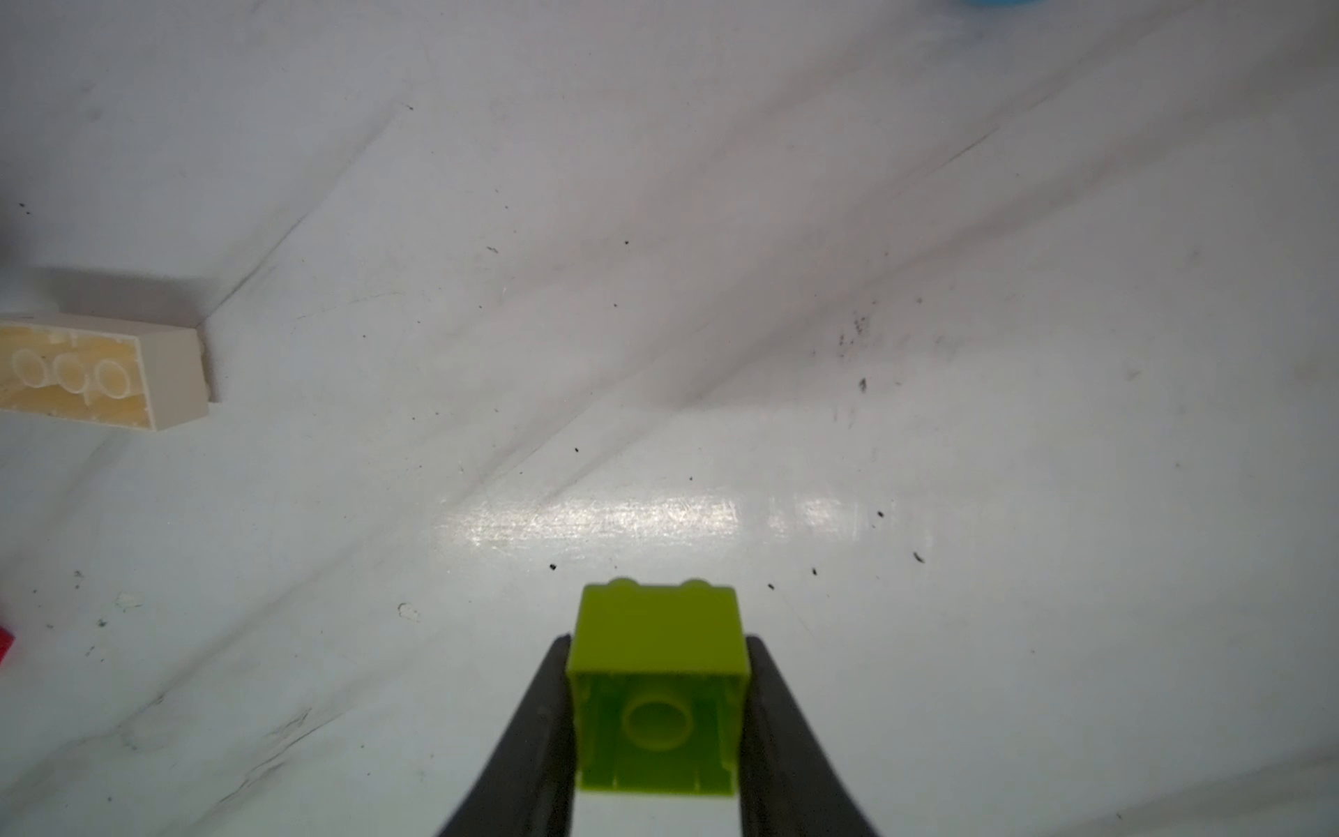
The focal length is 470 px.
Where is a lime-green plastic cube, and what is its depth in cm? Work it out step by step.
Pixel: (657, 658)
Endpoints: (569, 683), (746, 688)
Apparent size = √((746 - 569)² + (688 - 683)²) = 177 px
True size ≈ 3.1 cm
Depth = focal length × true size / apparent size = 470 × 3.1 / 177 = 8.2 cm
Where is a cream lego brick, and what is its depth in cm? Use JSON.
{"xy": [118, 373], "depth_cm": 15.8}
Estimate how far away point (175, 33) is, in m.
0.15
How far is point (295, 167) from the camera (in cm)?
15.6
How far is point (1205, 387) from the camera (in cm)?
14.5
